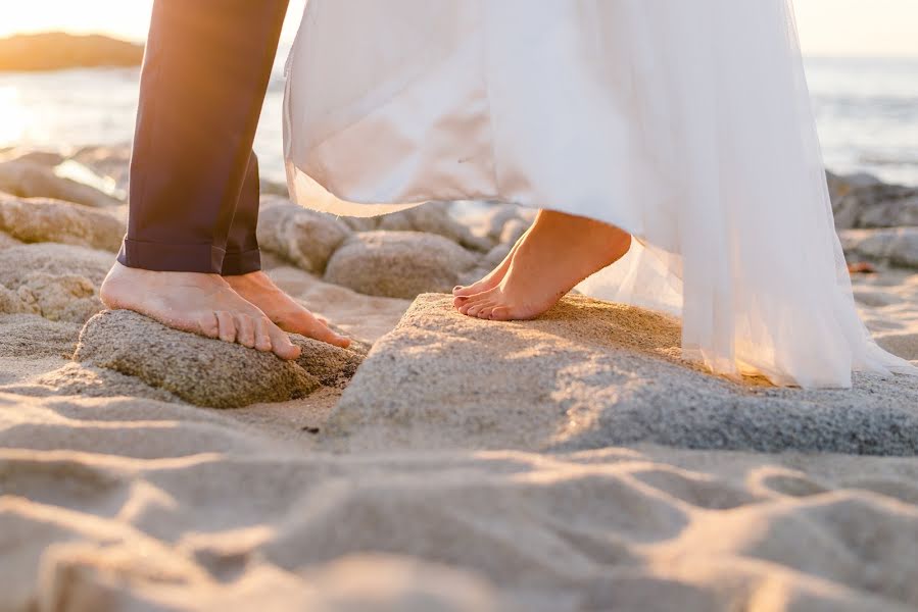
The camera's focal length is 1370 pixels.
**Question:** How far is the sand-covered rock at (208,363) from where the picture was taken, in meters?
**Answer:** 1.663 meters

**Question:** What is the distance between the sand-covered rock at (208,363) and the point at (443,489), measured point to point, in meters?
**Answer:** 0.521 meters

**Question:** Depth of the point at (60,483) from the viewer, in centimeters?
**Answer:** 129.5 centimeters

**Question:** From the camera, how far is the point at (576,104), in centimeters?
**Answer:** 161.8 centimeters

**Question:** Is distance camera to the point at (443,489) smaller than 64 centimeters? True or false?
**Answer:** false

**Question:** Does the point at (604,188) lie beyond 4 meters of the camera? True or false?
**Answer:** false

